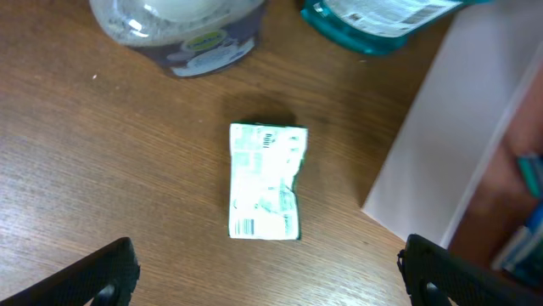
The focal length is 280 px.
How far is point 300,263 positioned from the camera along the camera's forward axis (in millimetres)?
239

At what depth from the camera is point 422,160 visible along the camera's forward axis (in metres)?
0.194

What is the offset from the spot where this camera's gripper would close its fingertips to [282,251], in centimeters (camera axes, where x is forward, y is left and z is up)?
(14.1, -1.0, -4.9)

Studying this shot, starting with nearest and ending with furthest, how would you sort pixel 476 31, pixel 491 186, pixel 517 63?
pixel 517 63, pixel 476 31, pixel 491 186

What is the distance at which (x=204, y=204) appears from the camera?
0.740ft

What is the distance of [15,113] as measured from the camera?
204mm

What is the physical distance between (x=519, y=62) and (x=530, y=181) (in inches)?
5.93

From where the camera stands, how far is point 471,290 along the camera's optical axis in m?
0.064

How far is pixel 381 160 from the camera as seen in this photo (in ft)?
0.784

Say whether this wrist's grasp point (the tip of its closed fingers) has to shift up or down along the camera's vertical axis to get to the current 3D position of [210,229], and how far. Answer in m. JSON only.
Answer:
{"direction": "down", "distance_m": 0.029}

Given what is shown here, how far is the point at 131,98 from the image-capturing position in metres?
0.212

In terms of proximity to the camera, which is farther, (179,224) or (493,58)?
(179,224)

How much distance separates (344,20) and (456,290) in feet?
0.557

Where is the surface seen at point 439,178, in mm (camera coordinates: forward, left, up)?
(171, -104, -16)

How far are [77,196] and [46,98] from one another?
0.078 meters

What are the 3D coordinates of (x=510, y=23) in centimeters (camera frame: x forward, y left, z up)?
(17.3, -15.1, 8.3)

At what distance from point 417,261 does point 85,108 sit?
0.236m

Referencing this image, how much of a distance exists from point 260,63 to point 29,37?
0.172 m

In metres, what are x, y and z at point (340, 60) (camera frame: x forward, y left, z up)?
(0.229, -0.057, 0.077)

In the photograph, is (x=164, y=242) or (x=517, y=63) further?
(x=164, y=242)

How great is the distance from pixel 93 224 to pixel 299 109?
189mm

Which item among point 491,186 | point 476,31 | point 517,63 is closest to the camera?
point 517,63

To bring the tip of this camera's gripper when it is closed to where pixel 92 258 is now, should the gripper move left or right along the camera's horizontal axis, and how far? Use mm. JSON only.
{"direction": "left", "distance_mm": 49}

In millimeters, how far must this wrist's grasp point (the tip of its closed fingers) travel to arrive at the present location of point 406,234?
120

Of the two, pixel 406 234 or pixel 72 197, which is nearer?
pixel 406 234

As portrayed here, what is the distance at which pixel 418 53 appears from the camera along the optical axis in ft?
0.775

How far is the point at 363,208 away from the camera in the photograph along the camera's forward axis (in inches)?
9.32
